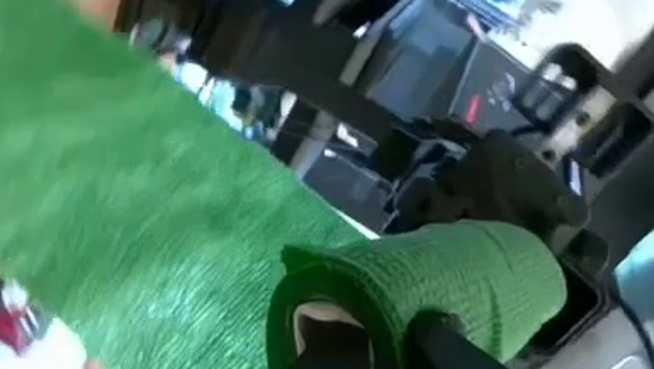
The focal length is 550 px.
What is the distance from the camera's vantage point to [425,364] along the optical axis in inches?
3.10

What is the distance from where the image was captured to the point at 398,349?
90 millimetres

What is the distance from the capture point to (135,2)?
576mm

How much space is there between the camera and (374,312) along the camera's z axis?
9.1cm

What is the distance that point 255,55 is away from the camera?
584 millimetres

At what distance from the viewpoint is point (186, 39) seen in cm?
61.4

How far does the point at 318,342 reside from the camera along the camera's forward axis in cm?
8.6

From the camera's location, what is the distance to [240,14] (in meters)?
0.583
